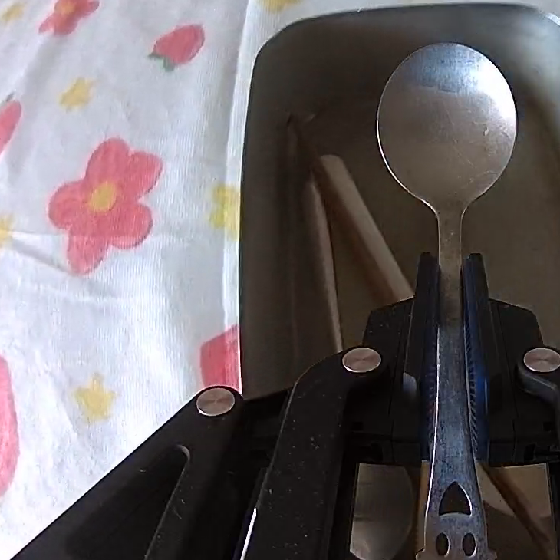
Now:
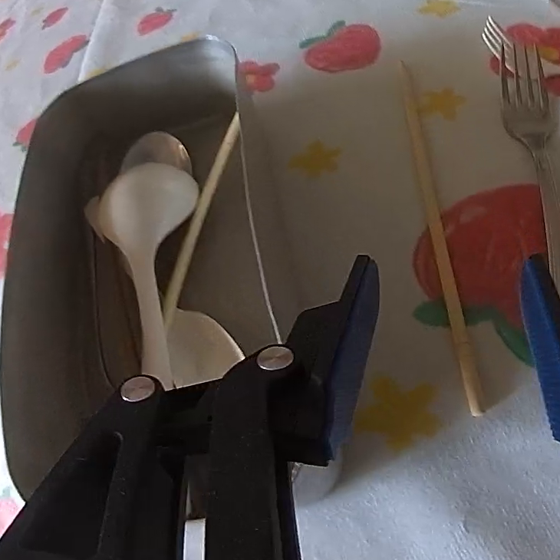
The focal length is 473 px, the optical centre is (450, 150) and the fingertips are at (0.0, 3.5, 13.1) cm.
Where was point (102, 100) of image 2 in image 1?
[355, 43]
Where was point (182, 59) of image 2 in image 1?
[487, 23]
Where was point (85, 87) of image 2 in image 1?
[336, 21]
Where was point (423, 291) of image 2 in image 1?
out of view
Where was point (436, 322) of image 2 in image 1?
out of view
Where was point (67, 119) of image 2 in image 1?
[296, 56]
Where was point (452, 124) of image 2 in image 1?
out of view
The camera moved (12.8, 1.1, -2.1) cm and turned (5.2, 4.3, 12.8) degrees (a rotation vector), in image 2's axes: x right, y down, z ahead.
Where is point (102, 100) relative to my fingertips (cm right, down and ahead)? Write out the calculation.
Same point in image 1: (355, 43)
Lens distortion: too large to triangulate
Depth: about 20.2 cm
Right of the camera: about -18.7 cm
Down from the camera: about -2.7 cm
From the fingertips = (right, down, depth) - fingertips = (-18.7, -2.7, 20.2) - (0.0, 3.5, 13.1) = (-18.7, -6.2, 7.1) cm
Would closing now pinch that exact spot? no
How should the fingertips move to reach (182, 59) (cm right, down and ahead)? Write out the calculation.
Same point in image 1: (487, 23)
Lens distortion: too large to triangulate
Depth: about 21.0 cm
Right of the camera: about -13.7 cm
Down from the camera: about -4.7 cm
From the fingertips = (right, down, depth) - fingertips = (-13.7, -4.7, 21.0) - (0.0, 3.5, 13.1) = (-13.7, -8.2, 7.9) cm
Would closing now pinch that exact spot? no
